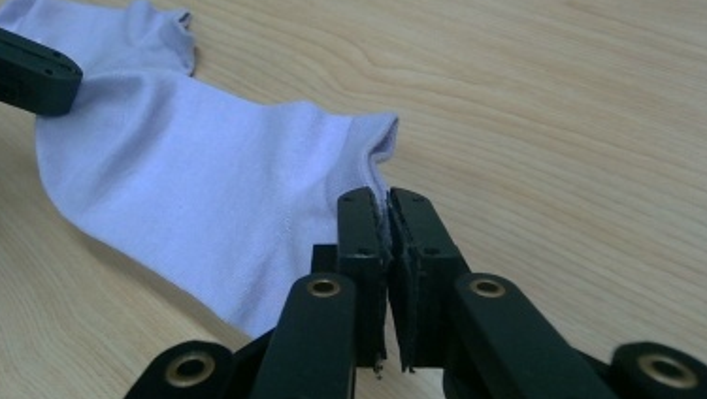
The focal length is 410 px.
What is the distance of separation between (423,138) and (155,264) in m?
0.13

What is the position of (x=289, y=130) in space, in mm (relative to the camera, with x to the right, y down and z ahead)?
(-25, -27, 158)

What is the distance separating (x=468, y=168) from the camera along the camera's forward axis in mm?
193

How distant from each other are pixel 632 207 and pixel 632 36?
117mm

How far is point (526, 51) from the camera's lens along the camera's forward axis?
232 mm

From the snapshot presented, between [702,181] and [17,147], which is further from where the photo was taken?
[17,147]

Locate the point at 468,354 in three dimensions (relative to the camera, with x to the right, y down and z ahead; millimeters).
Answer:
(19, 25, 67)

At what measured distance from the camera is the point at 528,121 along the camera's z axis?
20.4 cm

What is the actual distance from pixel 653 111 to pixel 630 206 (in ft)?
0.20

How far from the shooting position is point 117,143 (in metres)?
0.18

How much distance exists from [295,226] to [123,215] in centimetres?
8.4

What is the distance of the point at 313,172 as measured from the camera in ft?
0.47

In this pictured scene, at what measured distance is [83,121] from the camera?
17.8 centimetres

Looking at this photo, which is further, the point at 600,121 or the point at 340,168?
the point at 600,121

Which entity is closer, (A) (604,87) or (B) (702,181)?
(B) (702,181)

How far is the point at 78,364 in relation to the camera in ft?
0.52

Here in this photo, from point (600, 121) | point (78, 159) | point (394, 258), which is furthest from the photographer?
point (600, 121)

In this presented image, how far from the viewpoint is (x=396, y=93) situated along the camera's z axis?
22.5cm

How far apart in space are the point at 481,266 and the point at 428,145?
0.217ft

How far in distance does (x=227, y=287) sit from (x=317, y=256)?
2.11 inches

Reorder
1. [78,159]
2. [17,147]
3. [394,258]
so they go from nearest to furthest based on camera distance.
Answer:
[394,258] → [78,159] → [17,147]

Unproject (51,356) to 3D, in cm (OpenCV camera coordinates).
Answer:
(-12.2, 6.4, 16.2)

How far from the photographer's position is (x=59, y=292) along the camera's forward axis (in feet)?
0.58
